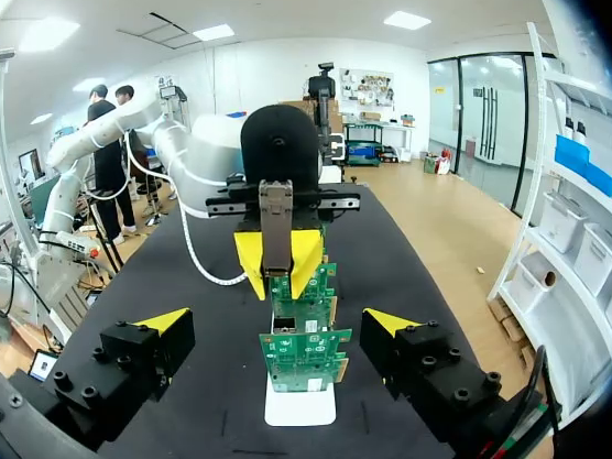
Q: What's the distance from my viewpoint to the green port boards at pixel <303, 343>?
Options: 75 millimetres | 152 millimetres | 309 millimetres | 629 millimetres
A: 152 millimetres
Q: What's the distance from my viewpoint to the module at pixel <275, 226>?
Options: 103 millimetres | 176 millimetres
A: 103 millimetres
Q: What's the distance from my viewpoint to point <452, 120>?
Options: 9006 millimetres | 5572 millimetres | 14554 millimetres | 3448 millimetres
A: 3448 millimetres
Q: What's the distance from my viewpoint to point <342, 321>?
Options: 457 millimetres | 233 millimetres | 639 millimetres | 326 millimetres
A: 326 millimetres
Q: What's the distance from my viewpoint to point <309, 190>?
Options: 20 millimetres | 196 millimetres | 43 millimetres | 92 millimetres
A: 196 millimetres
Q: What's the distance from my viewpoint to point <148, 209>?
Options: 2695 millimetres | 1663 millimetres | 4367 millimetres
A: 2695 millimetres
